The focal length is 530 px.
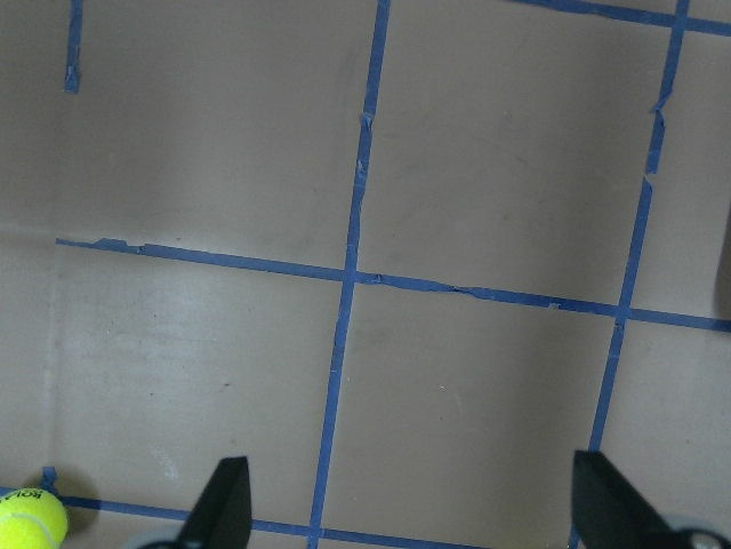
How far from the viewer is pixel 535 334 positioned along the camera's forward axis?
46.2cm

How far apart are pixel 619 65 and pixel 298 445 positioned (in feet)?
1.380

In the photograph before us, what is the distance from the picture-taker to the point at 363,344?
0.464 meters

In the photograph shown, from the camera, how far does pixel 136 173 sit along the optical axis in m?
0.442

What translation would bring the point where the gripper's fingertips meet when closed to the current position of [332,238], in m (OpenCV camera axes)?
(-0.041, -0.088, 0.290)

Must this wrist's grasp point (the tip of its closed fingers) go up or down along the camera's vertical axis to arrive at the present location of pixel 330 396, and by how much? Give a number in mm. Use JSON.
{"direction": "down", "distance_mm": 50}

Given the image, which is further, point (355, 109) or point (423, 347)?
point (423, 347)

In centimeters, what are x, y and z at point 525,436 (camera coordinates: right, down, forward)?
(14.2, 14.5, 47.6)

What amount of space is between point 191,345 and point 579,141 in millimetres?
372

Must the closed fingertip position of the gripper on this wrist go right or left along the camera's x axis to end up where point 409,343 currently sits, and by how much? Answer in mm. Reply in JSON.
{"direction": "right", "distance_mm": 24}

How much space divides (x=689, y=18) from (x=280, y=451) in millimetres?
499

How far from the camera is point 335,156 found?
440 millimetres

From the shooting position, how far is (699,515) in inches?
19.21

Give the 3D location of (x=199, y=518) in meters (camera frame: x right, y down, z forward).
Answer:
(-0.036, 0.052, 0.114)

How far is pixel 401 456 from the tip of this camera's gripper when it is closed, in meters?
0.337

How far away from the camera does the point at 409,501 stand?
486mm

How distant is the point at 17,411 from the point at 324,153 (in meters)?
0.357

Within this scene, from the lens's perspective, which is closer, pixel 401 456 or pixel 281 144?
pixel 281 144

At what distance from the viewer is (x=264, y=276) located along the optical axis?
45.5 centimetres

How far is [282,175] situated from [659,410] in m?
0.389

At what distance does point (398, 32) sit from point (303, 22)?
76 mm

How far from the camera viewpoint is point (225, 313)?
1.508 feet

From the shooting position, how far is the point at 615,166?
0.441 metres

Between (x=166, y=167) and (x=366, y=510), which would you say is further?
(x=366, y=510)

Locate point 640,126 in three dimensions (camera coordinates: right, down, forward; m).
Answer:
(0.224, -0.122, 0.436)
